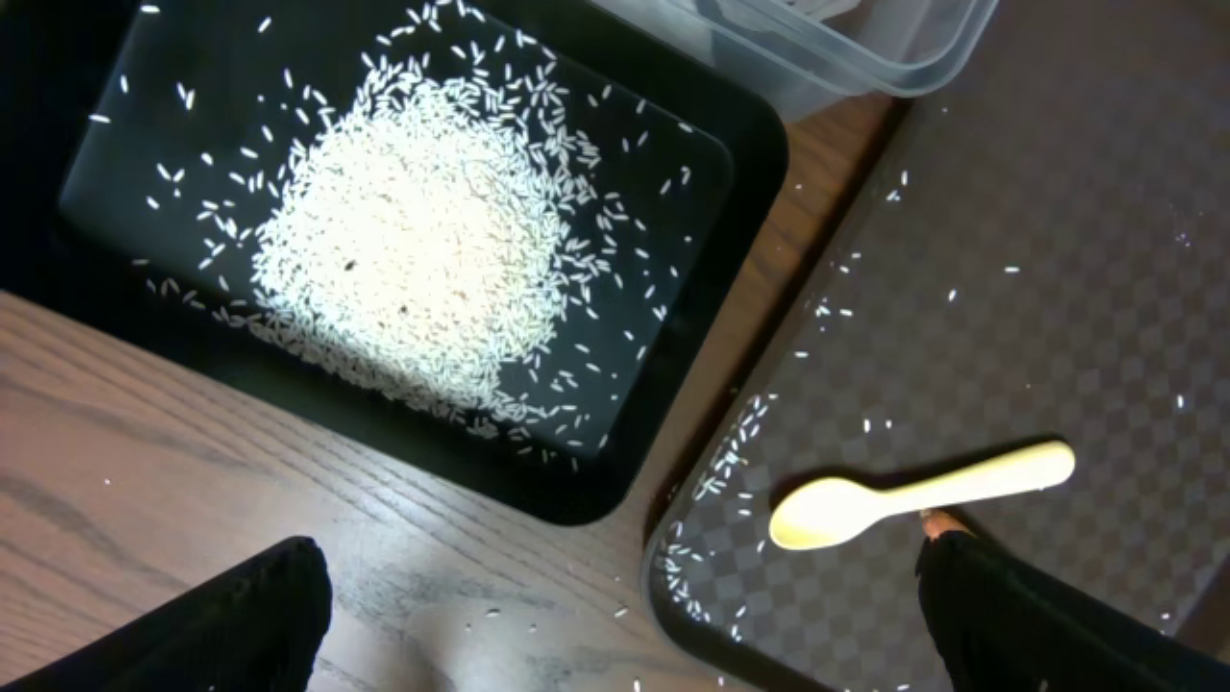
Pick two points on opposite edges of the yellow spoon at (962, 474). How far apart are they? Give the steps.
Real span ≈ 15.2 cm
Opposite edges: (770, 527), (1068, 446)
Span in pixels = √((1068 − 770)² + (527 − 446)²) = 309 px
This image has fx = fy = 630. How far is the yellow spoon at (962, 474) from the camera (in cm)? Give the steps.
Distance = focal length × real span / span in pixels = 630 × 15.2 / 309 = 31.0 cm
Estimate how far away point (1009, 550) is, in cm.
31.5
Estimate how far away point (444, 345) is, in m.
0.274
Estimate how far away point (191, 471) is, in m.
0.273
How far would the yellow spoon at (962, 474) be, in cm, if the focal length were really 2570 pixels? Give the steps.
Distance = focal length × real span / span in pixels = 2570 × 15.2 / 309 = 126.4 cm
